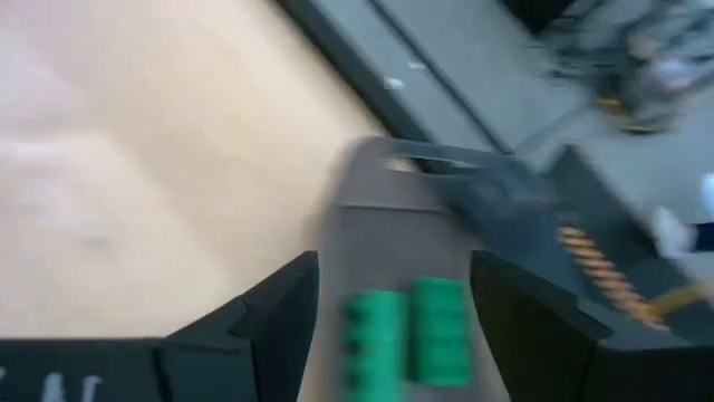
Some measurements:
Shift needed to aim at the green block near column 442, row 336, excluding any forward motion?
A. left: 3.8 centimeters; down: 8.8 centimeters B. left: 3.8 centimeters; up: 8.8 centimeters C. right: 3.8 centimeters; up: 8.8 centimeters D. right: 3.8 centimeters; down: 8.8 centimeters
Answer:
D. right: 3.8 centimeters; down: 8.8 centimeters
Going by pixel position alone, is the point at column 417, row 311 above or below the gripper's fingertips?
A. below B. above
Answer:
A. below
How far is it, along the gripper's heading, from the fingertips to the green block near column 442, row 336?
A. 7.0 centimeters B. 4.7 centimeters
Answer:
A. 7.0 centimeters
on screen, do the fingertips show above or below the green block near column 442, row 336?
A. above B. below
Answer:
A. above
